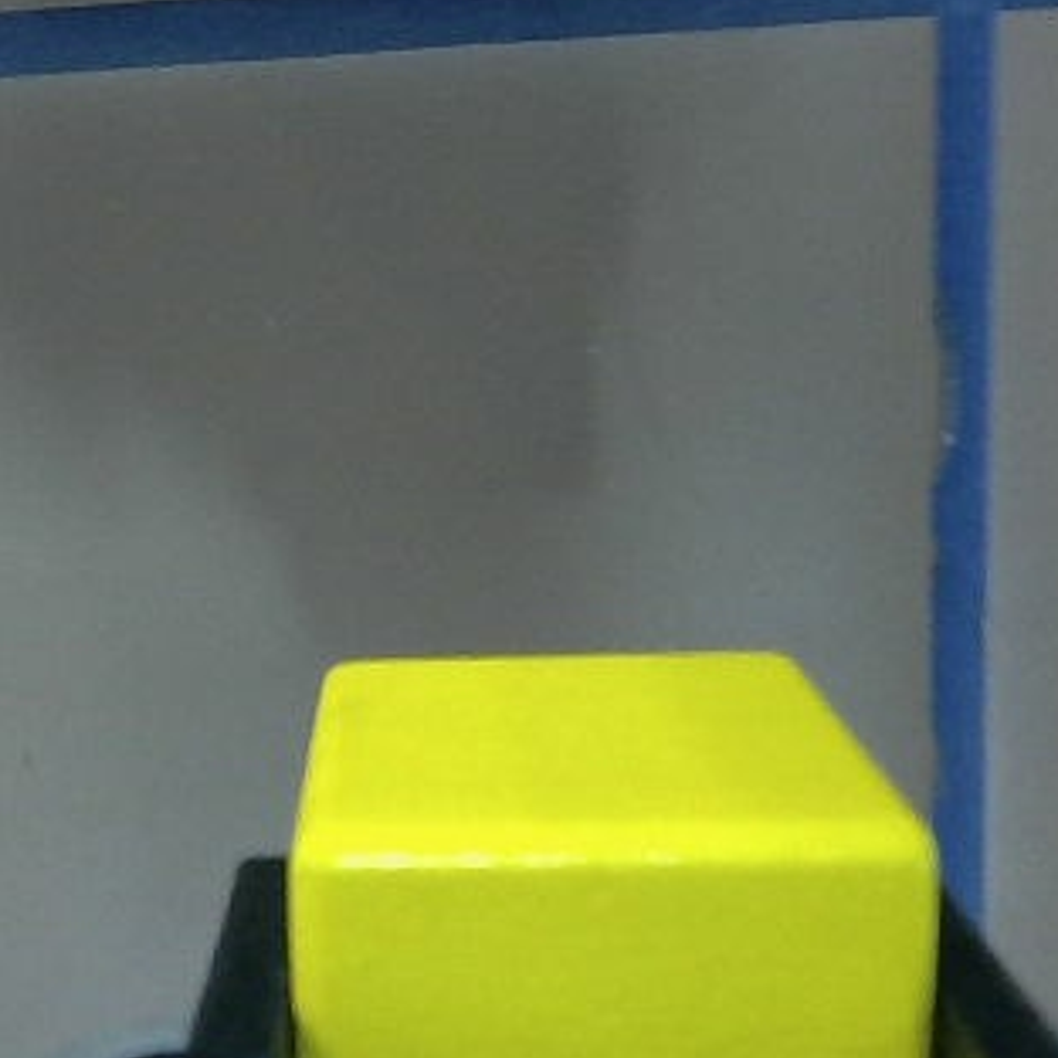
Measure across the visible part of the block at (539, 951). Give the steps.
Physical size ~ 4.9 cm
Endpoints: (289, 951), (934, 951)
Size in the image = 934 - 289 = 645 px
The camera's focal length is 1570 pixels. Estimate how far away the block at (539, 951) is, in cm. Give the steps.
Depth = focal length * physical size / size in the image = 1570 * 4.9 / 645 = 11.9 cm
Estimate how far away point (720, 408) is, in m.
0.266
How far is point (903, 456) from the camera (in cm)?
27.0
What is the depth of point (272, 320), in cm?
25.7
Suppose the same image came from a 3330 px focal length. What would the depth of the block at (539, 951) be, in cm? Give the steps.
Depth = focal length * physical size / size in the image = 3330 * 4.9 / 645 = 25.3 cm
